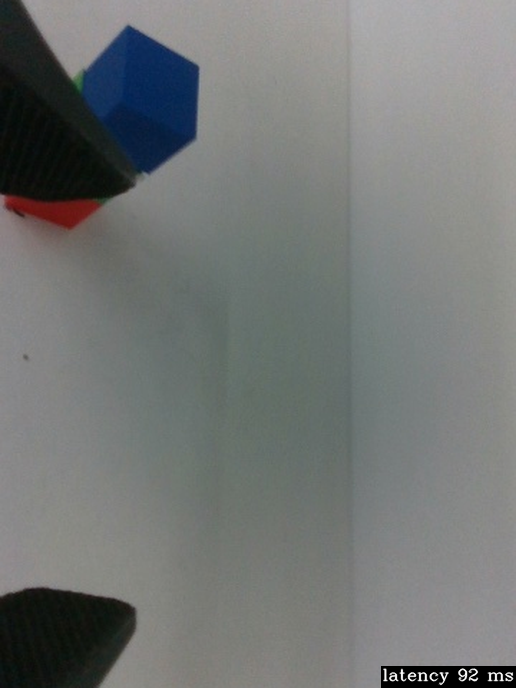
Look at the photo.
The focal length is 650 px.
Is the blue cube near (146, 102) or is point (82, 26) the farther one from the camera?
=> Point (82, 26).
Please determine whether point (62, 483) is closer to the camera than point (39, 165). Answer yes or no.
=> No.
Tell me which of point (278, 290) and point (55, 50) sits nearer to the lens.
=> Point (55, 50).
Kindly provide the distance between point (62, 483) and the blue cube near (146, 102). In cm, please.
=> 25.1 cm.
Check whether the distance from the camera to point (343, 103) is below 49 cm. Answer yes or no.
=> No.
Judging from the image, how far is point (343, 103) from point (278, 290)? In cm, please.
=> 24.4 cm.
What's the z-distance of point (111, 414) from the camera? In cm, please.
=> 47.6 cm.
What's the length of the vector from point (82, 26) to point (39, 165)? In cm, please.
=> 48.0 cm.
